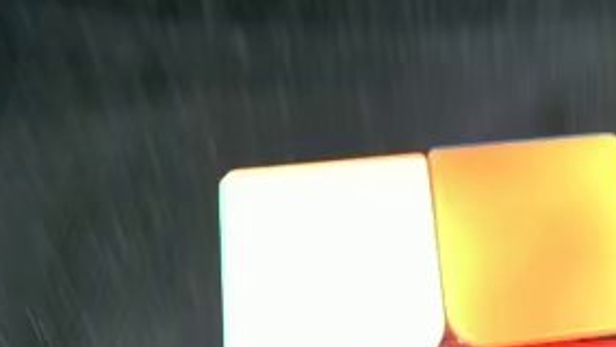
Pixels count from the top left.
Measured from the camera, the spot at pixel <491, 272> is 83 mm away.
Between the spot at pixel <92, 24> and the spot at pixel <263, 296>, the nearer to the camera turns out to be the spot at pixel <263, 296>.
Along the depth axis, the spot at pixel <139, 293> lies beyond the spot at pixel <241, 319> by 101 mm.
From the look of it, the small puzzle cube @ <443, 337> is 83 mm from the camera.
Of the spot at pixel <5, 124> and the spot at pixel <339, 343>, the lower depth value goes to the spot at pixel <339, 343>.
